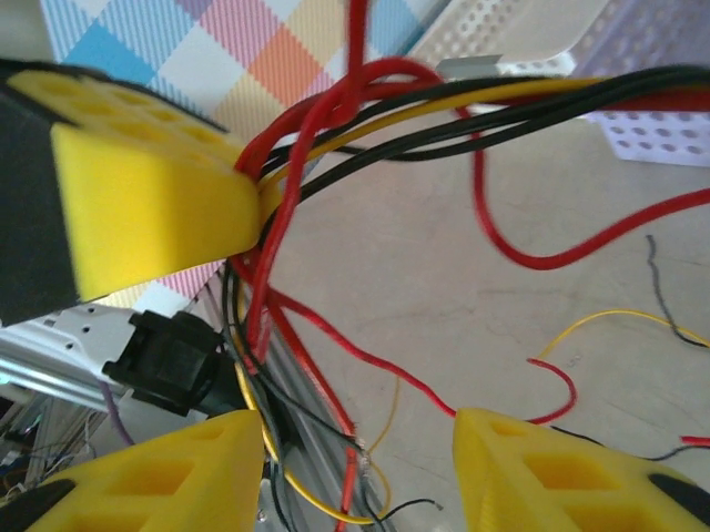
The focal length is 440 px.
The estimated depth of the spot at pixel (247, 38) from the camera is 62.6 cm.
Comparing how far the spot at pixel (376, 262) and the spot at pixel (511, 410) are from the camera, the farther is the spot at pixel (376, 262).
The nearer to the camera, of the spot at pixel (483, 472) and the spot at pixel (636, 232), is the spot at pixel (483, 472).
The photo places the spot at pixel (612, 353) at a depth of 26.3 cm.
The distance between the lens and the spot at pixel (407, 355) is 37.0 cm.
